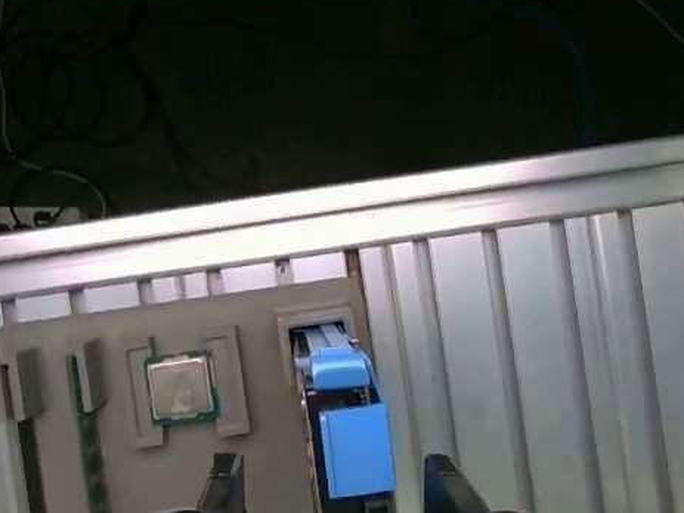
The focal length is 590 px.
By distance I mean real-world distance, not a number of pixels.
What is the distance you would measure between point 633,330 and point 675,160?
0.332 feet

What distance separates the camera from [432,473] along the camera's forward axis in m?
0.141

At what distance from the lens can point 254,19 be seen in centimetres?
115.8

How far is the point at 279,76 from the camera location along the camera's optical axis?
1164 millimetres

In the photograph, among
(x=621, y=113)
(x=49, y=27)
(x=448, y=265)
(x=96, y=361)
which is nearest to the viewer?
(x=96, y=361)

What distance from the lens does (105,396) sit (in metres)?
0.312

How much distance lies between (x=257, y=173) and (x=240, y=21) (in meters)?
0.309

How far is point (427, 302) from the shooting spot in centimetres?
34.1

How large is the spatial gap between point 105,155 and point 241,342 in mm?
955

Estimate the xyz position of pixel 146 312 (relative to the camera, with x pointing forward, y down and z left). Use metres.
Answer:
(0.319, 0.031, 0.109)

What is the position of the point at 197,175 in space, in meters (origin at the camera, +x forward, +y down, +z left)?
(1.153, -0.163, 0.291)

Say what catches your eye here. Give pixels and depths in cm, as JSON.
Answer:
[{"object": "blue-bracketed flat metal disk", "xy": [356, 447], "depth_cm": 17.6}, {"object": "ribbed aluminium table", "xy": [597, 317], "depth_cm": 34.7}, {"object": "grey fixture plate", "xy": [259, 333], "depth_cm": 32.3}]

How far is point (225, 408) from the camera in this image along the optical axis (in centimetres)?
31.3

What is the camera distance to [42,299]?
321 mm

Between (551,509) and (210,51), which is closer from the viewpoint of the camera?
(551,509)

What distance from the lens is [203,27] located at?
1.151m

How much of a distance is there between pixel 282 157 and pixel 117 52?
0.396 metres

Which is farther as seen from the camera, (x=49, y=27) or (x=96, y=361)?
(x=49, y=27)
